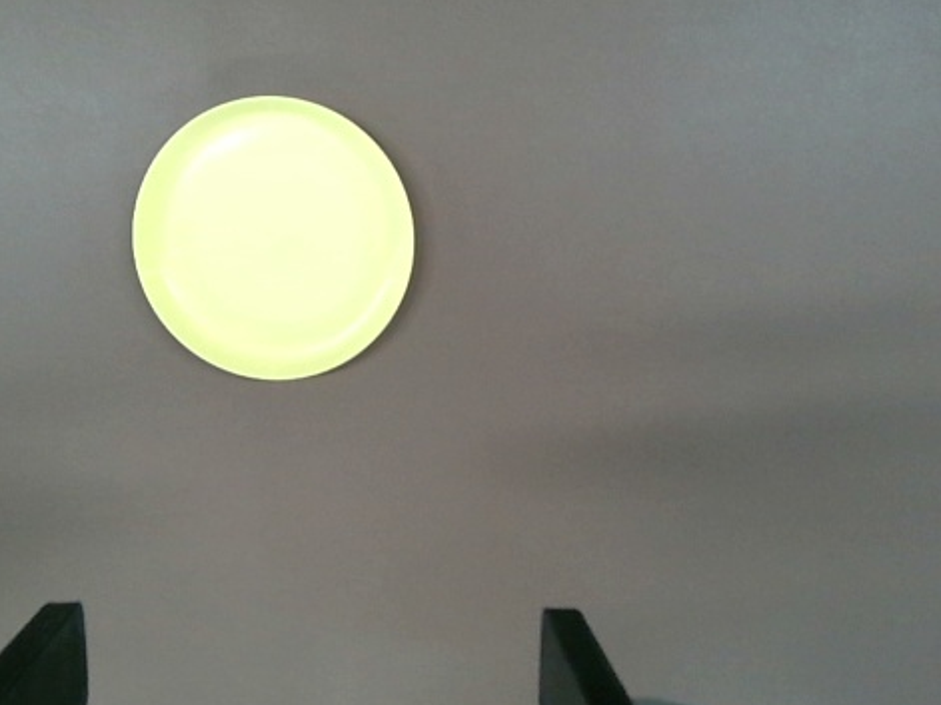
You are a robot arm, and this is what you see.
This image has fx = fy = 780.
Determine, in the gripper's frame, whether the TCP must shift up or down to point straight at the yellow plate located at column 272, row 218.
Move up.
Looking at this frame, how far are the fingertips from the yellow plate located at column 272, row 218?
38.4 cm, roughly.
